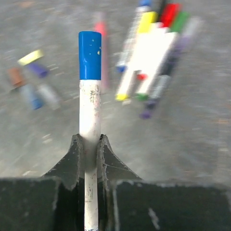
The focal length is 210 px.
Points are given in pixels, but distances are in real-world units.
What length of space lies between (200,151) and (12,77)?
0.964 feet

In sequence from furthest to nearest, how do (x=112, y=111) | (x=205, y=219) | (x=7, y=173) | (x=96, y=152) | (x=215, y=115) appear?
(x=7, y=173), (x=112, y=111), (x=215, y=115), (x=96, y=152), (x=205, y=219)

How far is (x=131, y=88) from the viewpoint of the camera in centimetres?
28.2

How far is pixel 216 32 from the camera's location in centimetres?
26.8

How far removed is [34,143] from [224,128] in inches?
10.03

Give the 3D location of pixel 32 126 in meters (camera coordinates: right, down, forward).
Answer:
(-0.128, 0.017, 0.308)

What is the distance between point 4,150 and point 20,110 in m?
0.07

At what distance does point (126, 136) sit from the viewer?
27.6cm

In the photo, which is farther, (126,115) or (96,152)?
(126,115)

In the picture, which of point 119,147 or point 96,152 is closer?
point 96,152

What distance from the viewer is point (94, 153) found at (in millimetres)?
105

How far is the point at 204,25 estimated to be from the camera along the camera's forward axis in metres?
0.27

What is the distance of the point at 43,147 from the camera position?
30.0 centimetres

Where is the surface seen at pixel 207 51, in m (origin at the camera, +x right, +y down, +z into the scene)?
(0.112, -0.078, 0.267)

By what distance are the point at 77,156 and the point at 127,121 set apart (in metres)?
0.18

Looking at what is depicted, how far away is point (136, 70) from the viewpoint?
0.28 m

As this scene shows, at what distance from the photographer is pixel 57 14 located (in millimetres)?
322
